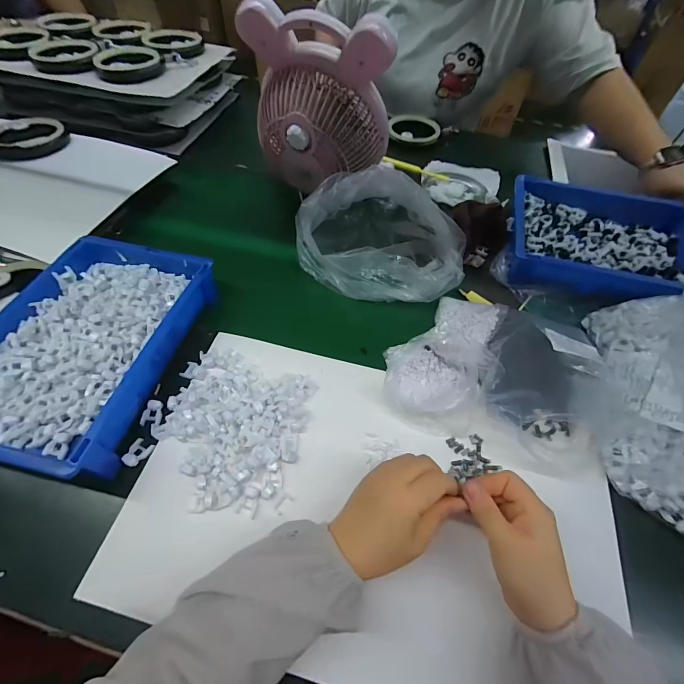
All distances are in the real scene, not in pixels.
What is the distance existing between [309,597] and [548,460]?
0.281 meters

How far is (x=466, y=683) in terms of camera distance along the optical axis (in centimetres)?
29.2

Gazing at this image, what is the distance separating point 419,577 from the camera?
0.335 meters

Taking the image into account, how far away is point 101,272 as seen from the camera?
0.492 meters

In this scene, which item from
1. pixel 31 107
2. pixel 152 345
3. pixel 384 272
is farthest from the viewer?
pixel 31 107

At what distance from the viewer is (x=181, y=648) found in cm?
24.2

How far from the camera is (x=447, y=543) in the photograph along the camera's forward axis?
1.132 feet

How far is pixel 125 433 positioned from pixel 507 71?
1.004 metres

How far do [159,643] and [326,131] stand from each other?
0.598 meters

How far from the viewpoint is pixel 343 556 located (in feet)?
0.892

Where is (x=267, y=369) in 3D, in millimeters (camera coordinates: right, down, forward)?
(-97, 36, 441)

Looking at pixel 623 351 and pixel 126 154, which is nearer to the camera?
pixel 623 351

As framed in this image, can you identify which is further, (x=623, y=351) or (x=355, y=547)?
(x=623, y=351)

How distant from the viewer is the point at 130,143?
2.235ft

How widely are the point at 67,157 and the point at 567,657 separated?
3.216 feet

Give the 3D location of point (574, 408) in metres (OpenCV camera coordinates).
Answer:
(0.274, 0.079, 0.397)

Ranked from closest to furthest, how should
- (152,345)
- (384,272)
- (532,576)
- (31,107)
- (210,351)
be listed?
(532,576)
(152,345)
(210,351)
(384,272)
(31,107)

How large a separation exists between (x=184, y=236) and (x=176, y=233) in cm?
1.7

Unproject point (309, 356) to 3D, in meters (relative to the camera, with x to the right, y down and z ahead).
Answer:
(-0.044, 0.020, 0.455)

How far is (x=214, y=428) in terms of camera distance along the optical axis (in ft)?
1.270

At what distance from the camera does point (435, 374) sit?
0.452 m

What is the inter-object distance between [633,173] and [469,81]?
0.396m

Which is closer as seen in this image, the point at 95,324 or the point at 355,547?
the point at 355,547
